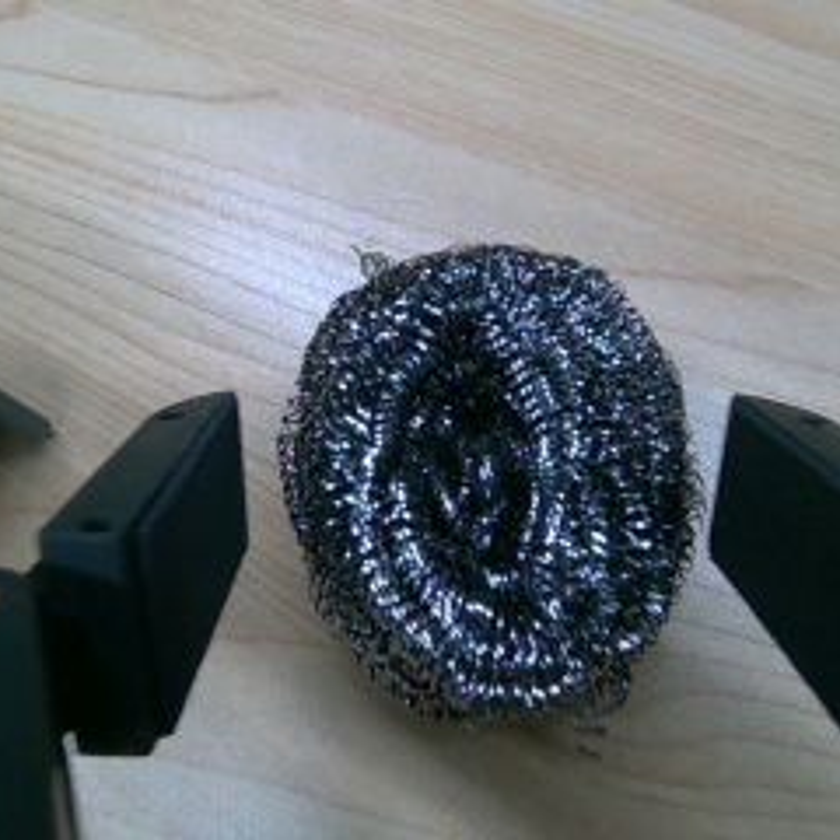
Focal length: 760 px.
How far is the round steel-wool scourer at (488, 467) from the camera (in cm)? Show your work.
Physical size: about 6.2 cm
Opposite edges: (480, 246), (499, 714)
Size in the image = sqrt((499 - 480)^2 + (714 - 246)^2) = 468 px
Distance = focal length * physical size / size in the image = 760 * 6.2 / 468 = 10.1 cm
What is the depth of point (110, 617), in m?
0.065
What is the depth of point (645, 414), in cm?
10.0
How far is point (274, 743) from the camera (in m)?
0.123
